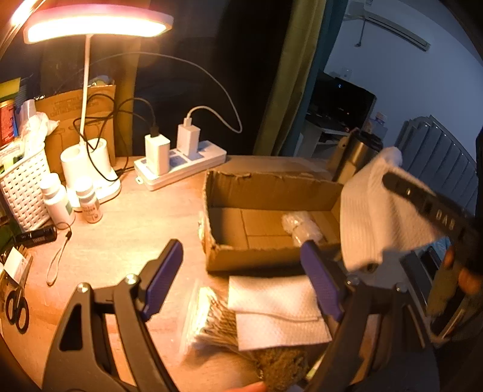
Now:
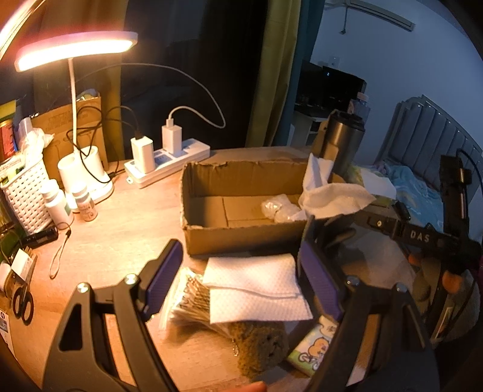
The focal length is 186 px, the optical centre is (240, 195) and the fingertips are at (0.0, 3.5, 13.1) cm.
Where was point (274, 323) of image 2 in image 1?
[300, 346]
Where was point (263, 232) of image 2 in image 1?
[287, 252]
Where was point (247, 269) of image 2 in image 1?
[270, 291]
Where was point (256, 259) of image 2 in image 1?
[278, 280]
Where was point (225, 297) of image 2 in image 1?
[252, 323]
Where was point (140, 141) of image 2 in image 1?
[155, 139]
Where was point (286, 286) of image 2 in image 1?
[309, 310]
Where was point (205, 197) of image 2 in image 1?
[223, 208]
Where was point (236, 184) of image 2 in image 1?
[257, 197]
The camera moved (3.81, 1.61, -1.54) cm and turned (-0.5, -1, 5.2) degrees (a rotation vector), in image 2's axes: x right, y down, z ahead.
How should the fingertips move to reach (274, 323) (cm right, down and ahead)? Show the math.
In image 1: (300, 346)
Lens distortion: too large to triangulate
Estimated depth ~ 13.8 cm
Right of the camera ~ 3.2 cm
Down from the camera ~ 11.7 cm
From the fingertips = (right, down, depth) - fingertips = (3.2, 11.7, 13.8) - (0.0, 3.5, 13.1) = (3.2, 8.2, 0.7) cm
Is that point where the fingertips would close? no
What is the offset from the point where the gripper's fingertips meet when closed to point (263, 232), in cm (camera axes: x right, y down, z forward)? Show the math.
In image 1: (287, 252)
Lens distortion: too large to triangulate
Estimated depth ~ 20.5 cm
Right of the camera = (x - centre x) * depth / focal length = (263 - 240) * 20.5 / 186 = 2.5 cm
Down from the camera = (y - centre y) * depth / focal length = (232 - 195) * 20.5 / 186 = 4.1 cm
From the fingertips = (right, down, depth) - fingertips = (2.5, 4.1, 20.5) - (0.0, 3.5, 13.1) = (2.5, 0.6, 7.4) cm
Is that point where the fingertips would close? no
